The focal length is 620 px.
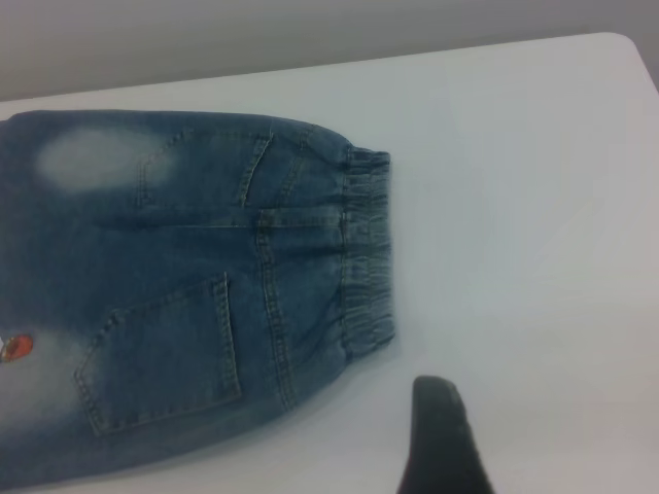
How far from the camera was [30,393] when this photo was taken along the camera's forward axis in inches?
19.61

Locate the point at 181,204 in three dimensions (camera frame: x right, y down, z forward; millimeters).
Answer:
(-135, -46, 598)

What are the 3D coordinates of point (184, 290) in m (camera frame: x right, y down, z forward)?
(-0.117, 0.032, 0.527)

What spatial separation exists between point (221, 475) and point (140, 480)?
59 mm

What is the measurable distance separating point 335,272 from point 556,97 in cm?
29.5

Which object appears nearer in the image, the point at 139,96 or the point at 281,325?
the point at 281,325

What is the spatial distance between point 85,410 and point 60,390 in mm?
35

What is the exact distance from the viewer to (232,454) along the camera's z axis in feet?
1.465

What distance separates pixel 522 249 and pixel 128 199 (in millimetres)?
367

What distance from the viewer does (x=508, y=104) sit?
62.4cm

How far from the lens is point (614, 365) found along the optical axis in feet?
1.455

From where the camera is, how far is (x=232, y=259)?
0.543m

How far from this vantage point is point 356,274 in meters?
0.515

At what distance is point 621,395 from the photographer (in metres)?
0.430

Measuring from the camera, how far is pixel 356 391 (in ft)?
1.511

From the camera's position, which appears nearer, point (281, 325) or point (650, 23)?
point (281, 325)

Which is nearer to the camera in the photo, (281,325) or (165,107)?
(281,325)

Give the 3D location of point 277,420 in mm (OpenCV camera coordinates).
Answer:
(-34, 122, 458)

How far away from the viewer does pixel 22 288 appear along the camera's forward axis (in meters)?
0.558

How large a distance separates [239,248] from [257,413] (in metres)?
0.155

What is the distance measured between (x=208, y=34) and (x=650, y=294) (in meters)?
0.575
